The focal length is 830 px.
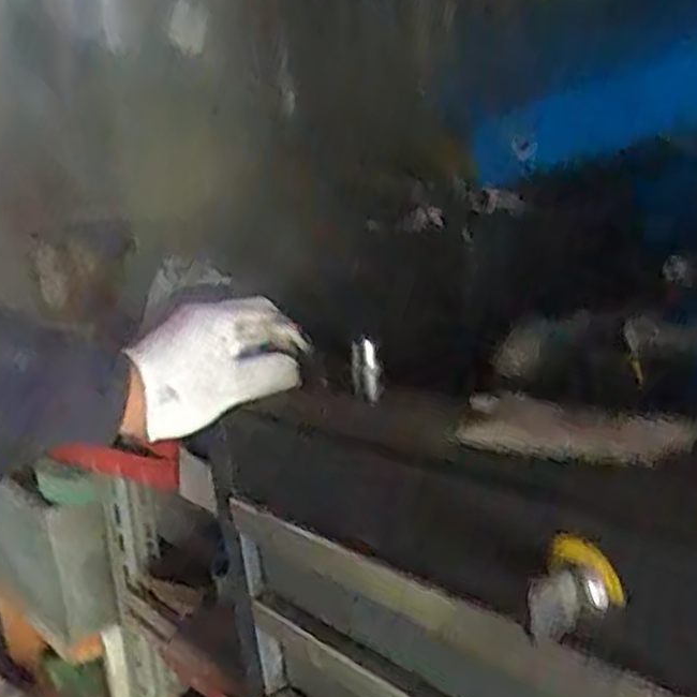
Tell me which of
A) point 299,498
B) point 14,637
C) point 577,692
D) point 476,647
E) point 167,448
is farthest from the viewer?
point 14,637

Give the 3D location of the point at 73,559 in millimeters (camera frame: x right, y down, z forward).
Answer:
(-388, 298, 1173)

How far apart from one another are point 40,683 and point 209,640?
920mm

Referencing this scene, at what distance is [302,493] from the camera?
1.658ft

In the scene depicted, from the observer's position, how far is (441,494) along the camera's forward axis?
0.389 meters

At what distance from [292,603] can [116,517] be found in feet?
2.159

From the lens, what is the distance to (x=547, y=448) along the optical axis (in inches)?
14.69

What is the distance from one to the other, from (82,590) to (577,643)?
98.9cm

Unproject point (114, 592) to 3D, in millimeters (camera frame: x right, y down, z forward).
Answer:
(-334, 348, 1183)

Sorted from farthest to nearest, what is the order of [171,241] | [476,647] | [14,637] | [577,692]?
[14,637], [171,241], [476,647], [577,692]

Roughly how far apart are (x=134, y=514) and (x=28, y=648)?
0.766 meters

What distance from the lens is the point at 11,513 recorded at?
1202 mm

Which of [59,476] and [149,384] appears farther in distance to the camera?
[59,476]

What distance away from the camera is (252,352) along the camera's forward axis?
1.913 ft

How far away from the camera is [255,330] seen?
57.4 centimetres

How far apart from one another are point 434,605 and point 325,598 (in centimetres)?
11.7

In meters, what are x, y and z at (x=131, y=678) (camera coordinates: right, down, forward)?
(-0.316, 0.479, 1.201)

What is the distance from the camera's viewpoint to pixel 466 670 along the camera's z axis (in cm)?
41.5

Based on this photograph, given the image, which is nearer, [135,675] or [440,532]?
[440,532]

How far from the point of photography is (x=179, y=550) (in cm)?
121.8

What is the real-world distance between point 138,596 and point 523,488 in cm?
91.3

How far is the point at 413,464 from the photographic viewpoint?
0.405 meters

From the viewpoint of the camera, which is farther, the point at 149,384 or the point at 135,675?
the point at 135,675
